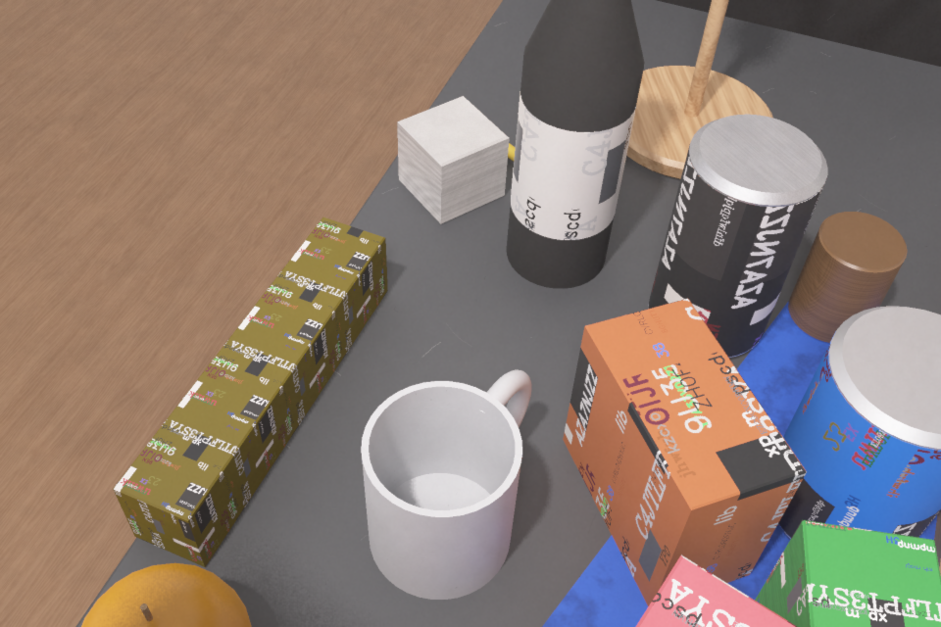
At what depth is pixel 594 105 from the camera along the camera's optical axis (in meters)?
0.473

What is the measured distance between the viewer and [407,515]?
39.1cm

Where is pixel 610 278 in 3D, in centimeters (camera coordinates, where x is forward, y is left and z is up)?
(57.8, -8.3, 2.1)

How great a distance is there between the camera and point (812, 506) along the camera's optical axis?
441 millimetres

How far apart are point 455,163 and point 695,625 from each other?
382 millimetres

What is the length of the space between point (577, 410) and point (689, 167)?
12.9 cm

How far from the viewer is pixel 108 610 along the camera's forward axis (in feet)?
1.225

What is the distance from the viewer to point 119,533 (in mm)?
1264

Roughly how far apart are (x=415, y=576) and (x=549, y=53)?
25.0 centimetres

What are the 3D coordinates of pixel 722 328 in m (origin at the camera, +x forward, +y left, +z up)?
(0.517, -0.133, -0.008)

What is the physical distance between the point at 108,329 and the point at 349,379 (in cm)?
107.7

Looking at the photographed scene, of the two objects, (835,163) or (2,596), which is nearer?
(835,163)

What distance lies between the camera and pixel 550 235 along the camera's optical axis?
54.1 centimetres

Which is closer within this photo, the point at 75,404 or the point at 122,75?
the point at 75,404

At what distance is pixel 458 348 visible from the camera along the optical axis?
1.771 feet

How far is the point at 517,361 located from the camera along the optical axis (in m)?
0.535

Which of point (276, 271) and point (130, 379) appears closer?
point (130, 379)

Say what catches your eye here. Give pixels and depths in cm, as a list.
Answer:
- box (675, 447): 39.2 cm
- mug (444, 470): 48.1 cm
